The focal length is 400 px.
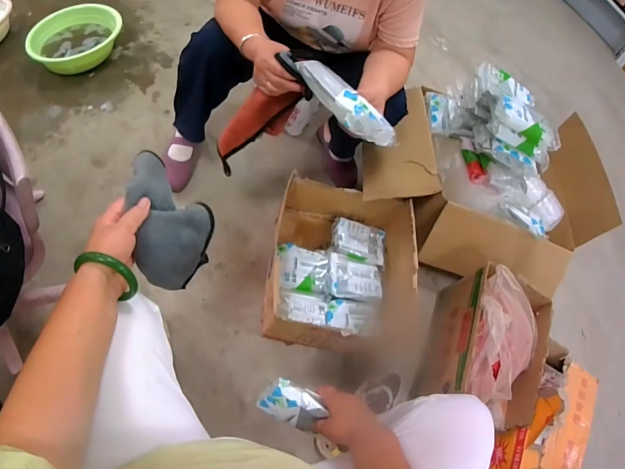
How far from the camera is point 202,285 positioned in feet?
3.065

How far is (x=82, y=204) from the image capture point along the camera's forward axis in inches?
36.79

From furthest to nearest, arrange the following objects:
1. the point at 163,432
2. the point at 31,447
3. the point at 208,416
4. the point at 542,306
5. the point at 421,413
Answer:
the point at 542,306 → the point at 208,416 → the point at 421,413 → the point at 163,432 → the point at 31,447

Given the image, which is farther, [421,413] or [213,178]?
[213,178]

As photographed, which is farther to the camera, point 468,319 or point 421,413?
point 468,319

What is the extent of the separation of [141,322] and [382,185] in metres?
0.708

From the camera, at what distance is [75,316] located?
33.6 cm

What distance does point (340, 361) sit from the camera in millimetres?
976

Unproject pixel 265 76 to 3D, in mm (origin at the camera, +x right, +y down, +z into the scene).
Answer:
(-66, -262, 617)

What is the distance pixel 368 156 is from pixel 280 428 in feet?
2.361

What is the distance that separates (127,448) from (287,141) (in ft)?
3.206

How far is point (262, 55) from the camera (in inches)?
23.73

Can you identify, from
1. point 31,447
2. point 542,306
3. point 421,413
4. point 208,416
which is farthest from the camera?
point 542,306

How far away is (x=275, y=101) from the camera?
68.0 centimetres

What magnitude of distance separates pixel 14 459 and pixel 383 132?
61.1cm

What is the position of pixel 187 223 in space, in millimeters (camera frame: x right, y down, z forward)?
(-160, -15, 494)

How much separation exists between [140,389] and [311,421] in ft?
0.966

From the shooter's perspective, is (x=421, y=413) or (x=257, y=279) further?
(x=257, y=279)

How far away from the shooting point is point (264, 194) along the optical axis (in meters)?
1.093

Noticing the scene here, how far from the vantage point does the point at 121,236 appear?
0.405 metres

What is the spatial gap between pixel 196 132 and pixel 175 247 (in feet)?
1.717

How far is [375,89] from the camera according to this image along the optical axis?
0.686 meters

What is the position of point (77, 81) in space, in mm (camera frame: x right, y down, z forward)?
(-747, -550, 1094)
